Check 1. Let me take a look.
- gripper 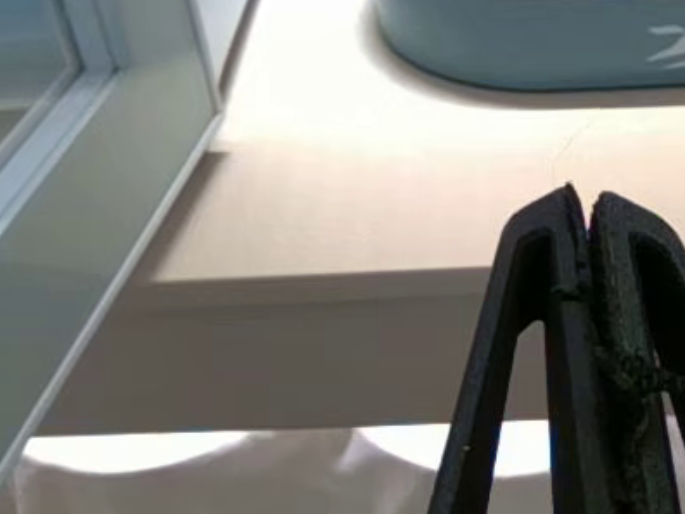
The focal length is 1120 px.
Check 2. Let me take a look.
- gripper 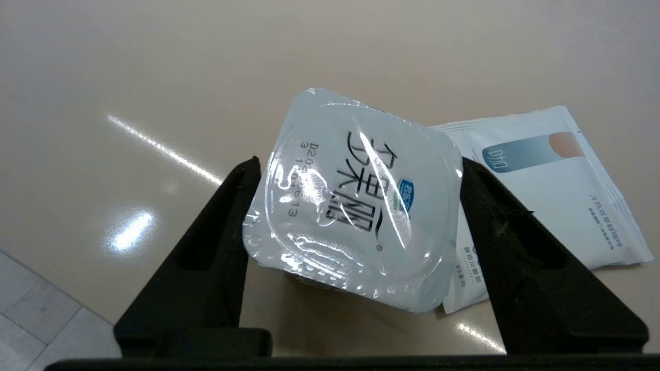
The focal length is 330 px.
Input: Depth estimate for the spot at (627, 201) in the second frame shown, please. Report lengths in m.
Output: About 0.187m.
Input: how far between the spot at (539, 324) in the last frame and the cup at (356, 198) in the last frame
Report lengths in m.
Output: I get 0.051m.
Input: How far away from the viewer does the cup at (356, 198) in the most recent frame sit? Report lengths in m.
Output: Close to 0.092m.
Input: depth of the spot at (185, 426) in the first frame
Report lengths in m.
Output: Its depth is about 0.541m.
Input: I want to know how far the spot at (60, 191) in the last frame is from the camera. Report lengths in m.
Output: Maybe 0.153m.
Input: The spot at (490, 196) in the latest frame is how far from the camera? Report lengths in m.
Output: Maybe 0.098m.
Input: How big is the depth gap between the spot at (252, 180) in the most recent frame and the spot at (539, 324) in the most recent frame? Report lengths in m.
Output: Depth difference is 0.032m.
